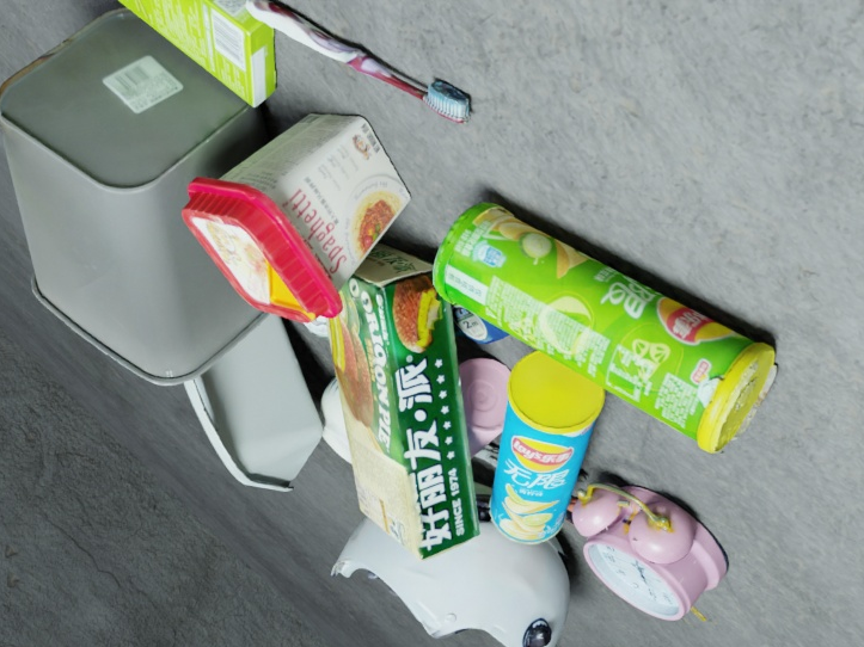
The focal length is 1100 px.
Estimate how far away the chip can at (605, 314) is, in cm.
68.3
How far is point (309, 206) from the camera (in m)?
0.725
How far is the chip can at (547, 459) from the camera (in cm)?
88.2
